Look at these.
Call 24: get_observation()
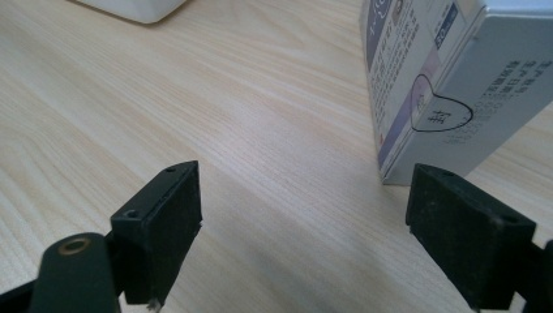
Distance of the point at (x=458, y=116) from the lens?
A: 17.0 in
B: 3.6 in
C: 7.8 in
B
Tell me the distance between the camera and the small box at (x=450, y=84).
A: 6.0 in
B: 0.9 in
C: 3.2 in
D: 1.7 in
C
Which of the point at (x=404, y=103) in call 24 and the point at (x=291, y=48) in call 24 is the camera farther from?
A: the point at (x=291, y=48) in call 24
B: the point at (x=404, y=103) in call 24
A
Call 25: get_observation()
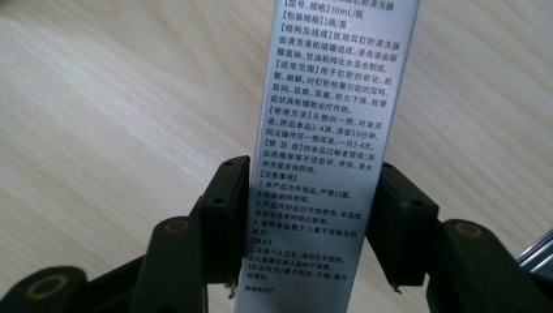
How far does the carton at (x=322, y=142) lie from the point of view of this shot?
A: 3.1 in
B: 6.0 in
A
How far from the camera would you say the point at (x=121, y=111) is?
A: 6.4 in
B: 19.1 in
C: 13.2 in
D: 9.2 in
A
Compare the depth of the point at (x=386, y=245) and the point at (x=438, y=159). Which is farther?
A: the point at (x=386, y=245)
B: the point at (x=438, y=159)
B
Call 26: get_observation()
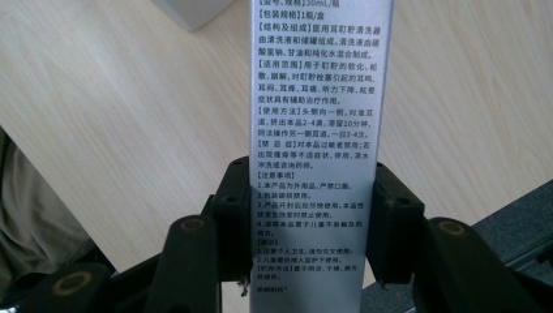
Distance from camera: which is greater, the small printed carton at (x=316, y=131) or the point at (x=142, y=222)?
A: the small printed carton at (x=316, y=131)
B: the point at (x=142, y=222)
B
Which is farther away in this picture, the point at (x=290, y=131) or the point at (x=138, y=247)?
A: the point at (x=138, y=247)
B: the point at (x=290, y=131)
A
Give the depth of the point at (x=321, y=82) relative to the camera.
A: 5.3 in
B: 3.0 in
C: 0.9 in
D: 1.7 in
B
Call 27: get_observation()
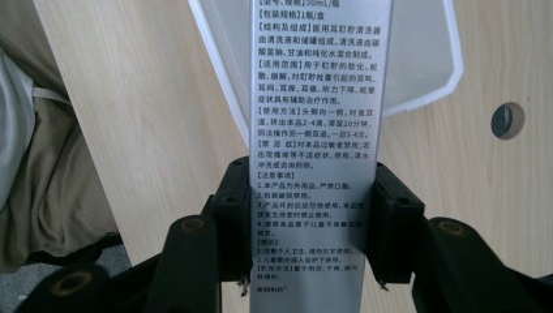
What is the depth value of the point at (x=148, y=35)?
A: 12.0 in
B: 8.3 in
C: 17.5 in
A
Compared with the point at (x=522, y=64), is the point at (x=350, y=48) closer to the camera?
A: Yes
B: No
A
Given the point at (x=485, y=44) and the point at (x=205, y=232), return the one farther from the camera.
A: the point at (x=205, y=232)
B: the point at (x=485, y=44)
B
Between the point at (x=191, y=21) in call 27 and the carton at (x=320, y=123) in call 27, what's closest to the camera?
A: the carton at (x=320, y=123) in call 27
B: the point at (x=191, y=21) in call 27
A
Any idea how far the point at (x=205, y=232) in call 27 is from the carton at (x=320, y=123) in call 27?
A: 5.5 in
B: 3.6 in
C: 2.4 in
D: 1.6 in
D
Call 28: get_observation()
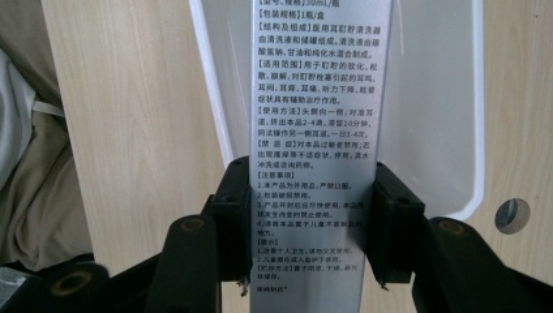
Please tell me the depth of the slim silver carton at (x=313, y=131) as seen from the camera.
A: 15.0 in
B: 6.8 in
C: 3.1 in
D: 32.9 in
C
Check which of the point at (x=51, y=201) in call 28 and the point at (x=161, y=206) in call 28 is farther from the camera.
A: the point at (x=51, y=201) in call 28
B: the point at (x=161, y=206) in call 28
A
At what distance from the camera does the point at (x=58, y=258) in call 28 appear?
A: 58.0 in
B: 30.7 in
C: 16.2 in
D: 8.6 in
C
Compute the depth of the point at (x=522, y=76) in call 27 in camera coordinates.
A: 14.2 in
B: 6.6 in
A
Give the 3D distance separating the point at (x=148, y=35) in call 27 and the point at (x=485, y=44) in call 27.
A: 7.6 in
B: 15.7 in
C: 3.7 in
B
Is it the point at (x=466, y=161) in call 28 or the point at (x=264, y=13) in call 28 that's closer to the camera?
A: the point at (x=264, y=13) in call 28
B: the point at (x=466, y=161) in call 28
A
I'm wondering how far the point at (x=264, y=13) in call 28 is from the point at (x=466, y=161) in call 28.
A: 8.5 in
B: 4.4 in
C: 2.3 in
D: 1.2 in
A
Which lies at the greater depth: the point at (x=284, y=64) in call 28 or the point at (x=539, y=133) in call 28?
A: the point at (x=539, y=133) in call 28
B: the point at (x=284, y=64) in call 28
A
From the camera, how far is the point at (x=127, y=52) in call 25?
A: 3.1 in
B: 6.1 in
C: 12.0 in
B
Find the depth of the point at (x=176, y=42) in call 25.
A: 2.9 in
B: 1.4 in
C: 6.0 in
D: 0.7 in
C
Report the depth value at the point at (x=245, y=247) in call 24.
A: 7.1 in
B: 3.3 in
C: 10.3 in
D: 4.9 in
D
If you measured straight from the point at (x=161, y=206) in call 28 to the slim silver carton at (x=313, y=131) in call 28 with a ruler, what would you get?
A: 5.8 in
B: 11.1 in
B
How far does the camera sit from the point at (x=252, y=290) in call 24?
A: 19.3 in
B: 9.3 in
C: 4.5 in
C
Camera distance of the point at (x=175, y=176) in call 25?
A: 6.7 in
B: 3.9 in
A
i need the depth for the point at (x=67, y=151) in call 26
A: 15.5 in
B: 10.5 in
B
